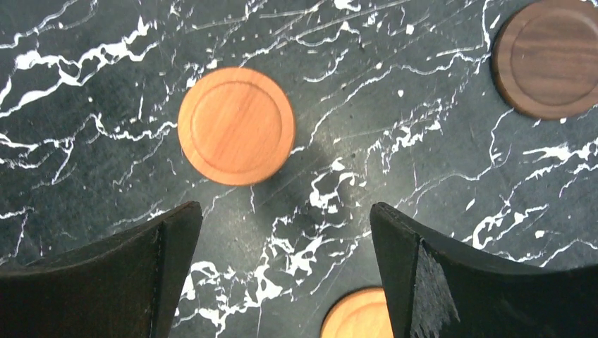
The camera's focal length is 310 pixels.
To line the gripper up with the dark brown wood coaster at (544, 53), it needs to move 192 mm to the right.
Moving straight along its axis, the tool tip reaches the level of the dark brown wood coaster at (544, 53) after 127 mm.
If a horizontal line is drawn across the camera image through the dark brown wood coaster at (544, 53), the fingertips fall below it.
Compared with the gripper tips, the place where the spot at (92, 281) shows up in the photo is lower.
